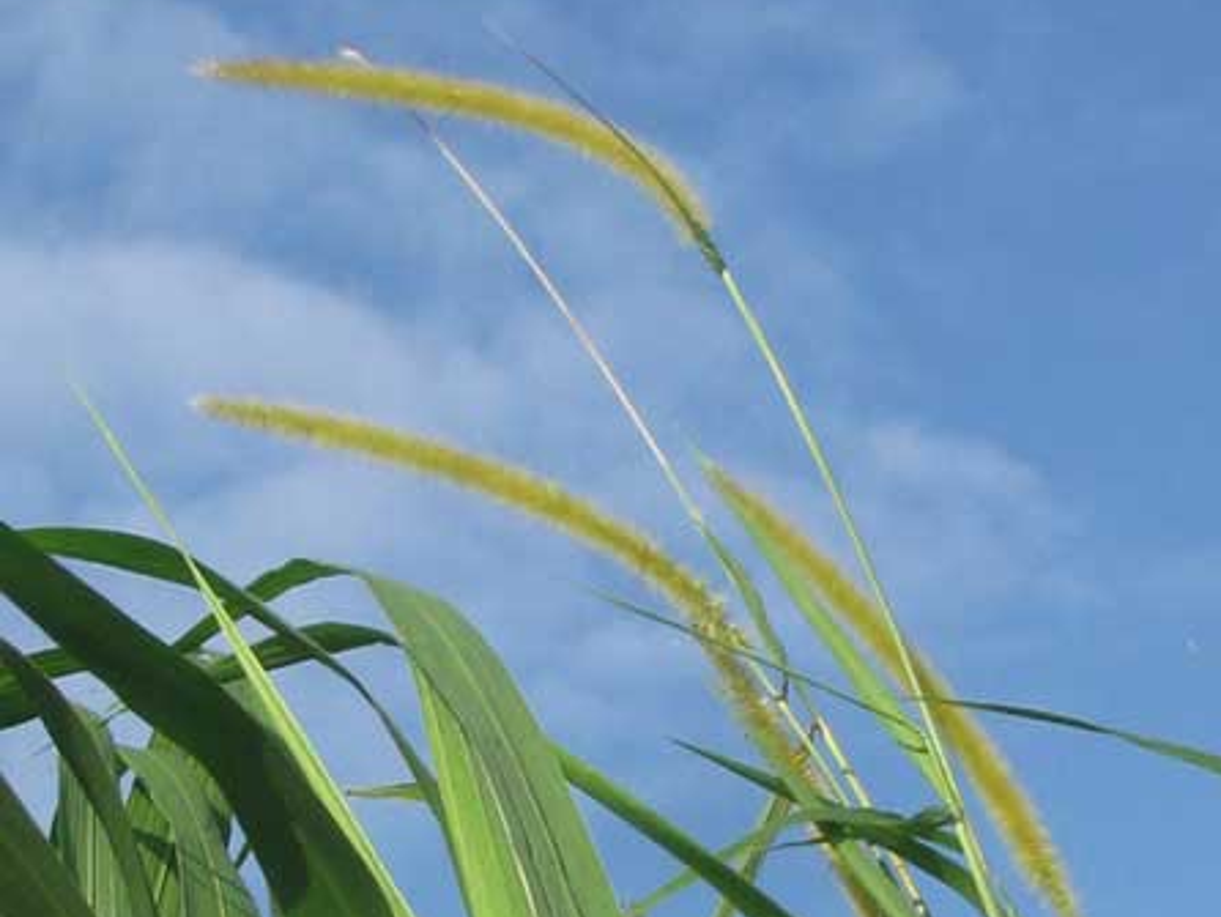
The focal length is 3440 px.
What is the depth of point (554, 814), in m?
1.05
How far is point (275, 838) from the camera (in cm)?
91.2
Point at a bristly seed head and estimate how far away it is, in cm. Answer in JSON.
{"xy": [483, 108], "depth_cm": 122.0}
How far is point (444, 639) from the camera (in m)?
1.09
